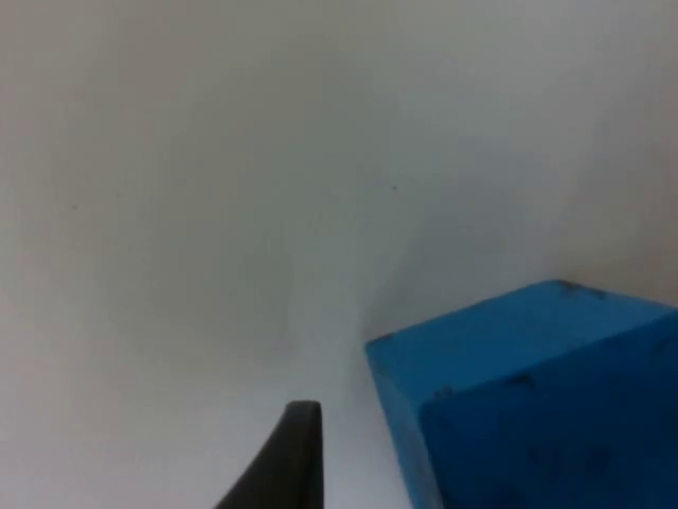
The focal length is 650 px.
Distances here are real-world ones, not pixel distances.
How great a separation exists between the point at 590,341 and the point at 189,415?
0.089 meters

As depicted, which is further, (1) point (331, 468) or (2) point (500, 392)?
(1) point (331, 468)

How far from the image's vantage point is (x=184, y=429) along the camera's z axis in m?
0.149

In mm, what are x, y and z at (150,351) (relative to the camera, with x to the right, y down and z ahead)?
(-43, 19, 147)

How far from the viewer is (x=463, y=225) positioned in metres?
0.156

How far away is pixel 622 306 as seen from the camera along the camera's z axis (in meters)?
0.123

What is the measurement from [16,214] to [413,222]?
0.088 meters

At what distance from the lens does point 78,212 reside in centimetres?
14.3

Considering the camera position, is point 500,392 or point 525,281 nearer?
point 500,392

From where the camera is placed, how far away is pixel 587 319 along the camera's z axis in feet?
0.396

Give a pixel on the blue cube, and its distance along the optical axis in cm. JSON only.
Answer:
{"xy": [541, 402], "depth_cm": 10.6}

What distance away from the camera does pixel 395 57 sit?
151mm

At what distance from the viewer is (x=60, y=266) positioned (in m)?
0.143

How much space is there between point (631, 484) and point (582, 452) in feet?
0.035

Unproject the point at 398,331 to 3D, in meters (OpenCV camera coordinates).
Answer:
(0.013, 0.015, 0.154)

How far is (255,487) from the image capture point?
3.26 inches

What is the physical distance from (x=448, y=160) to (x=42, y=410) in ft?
0.354
